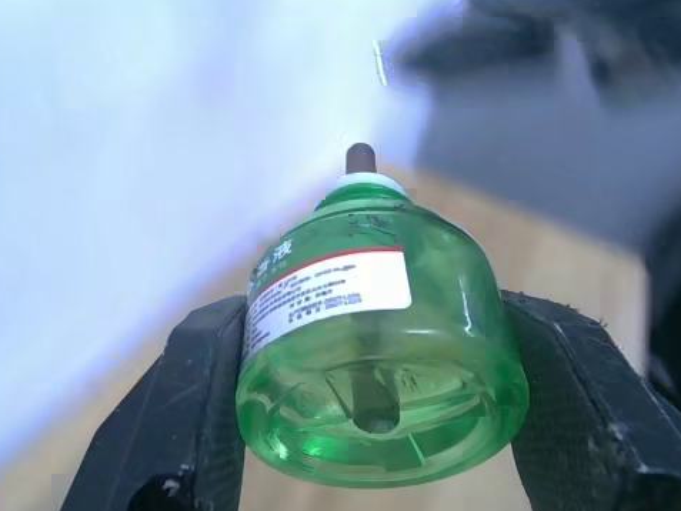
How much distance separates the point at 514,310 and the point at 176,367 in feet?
0.16

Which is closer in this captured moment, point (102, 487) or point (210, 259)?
point (102, 487)

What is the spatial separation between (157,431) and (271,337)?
1.9 centimetres

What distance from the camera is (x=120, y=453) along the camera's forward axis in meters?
0.06

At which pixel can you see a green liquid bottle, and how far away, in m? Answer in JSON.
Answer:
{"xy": [371, 341], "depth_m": 0.071}

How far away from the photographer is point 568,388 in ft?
0.23

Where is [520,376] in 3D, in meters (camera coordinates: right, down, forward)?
(0.024, 0.016, 0.076)

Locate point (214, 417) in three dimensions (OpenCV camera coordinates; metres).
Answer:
(-0.015, 0.020, 0.068)

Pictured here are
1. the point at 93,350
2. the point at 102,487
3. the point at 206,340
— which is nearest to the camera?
the point at 102,487

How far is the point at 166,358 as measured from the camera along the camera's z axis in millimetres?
73

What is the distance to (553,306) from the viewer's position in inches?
3.27

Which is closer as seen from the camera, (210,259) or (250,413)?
(250,413)

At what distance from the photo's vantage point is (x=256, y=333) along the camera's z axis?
79mm

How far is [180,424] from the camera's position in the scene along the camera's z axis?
0.06 metres

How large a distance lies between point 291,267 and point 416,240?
0.060 feet

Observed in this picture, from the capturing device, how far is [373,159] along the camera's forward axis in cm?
12.4

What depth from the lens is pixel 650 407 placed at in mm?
63
